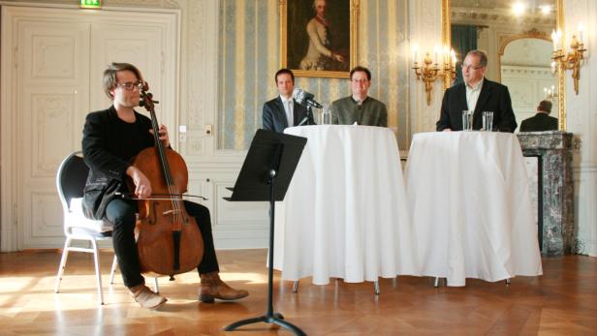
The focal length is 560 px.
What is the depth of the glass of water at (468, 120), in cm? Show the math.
Opposite edges: (467, 110), (467, 130)
Physical span parallel to the image plane ≈ 13.1 cm
Span in the image = 130 - 110 = 20 px
Depth = focal length × physical span / span in the image = 560 × 13.1 / 20 = 366.8 cm
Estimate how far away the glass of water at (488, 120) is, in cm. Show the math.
Opposite edges: (488, 111), (487, 131)
Physical span parallel to the image plane ≈ 12.6 cm
Span in the image = √((488 - 487)² + (131 - 111)²) = 20 px
Depth = focal length × physical span / span in the image = 560 × 12.6 / 20 = 352.8 cm
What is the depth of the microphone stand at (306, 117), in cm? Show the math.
Opposite edges: (306, 104), (306, 125)
Physical span parallel to the image plane ≈ 13.6 cm
Span in the image = 125 - 104 = 21 px
Depth = focal length × physical span / span in the image = 560 × 13.6 / 21 = 362.7 cm
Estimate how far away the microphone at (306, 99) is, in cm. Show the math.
Opposite edges: (293, 92), (323, 106)
Physical span parallel to the image plane ≈ 19.6 cm
Span in the image = √((323 - 293)² + (106 - 92)²) = 33 px
Depth = focal length × physical span / span in the image = 560 × 19.6 / 33 = 332.6 cm
